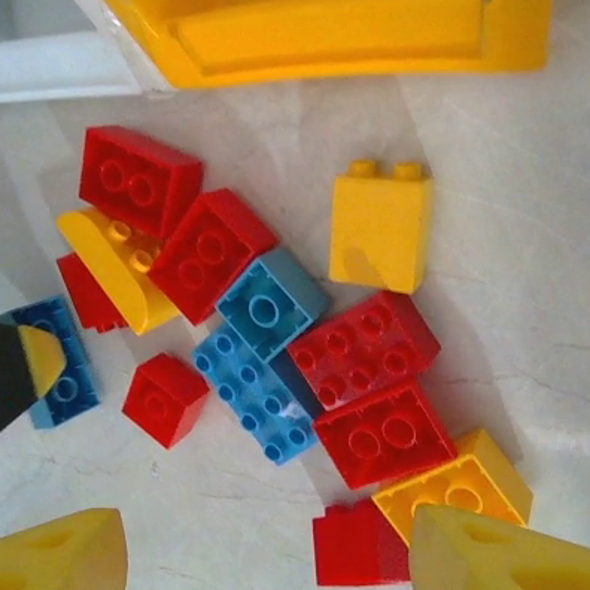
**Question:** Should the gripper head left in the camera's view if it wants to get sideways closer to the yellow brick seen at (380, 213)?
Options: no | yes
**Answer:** no

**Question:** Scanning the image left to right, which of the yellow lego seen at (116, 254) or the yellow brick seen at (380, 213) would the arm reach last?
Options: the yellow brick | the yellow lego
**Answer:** the yellow brick

